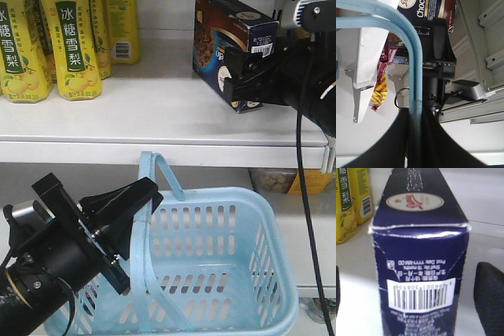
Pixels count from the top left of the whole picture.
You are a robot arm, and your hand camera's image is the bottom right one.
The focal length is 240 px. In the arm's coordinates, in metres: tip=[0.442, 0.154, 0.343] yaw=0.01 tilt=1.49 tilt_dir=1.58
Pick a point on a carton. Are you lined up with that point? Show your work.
Carton: pixel (419, 273)
Where the gripper would land, going straight down: (408, 282)
Gap right in the picture ≈ 0.005 m
Gap up in the picture ≈ -0.009 m (measured parallel to the ground, though from here the point appears above the landing spot)
Picture right, in the arm's axes = (cos(yaw), sin(yaw)) = (cos(0.01), sin(0.01)) = (1.000, 0.010)
Picture up, in the arm's axes = (-sin(yaw), cos(yaw)) = (-0.010, 1.000)
Move = gap right * picture right + gap up * picture up = 0.005 * (1.000, 0.010) + (-0.009) * (-0.010, 1.000) = (0.005, -0.009) m
Target = tip + move = (0.442, 0.154) + (0.005, -0.009) = (0.447, 0.145) m
Length of the move = sqrt(0.005^2 + (-0.009)^2) = 0.010 m
Lined up (within 0.02 m)? 0.010 < 0.02, so yes
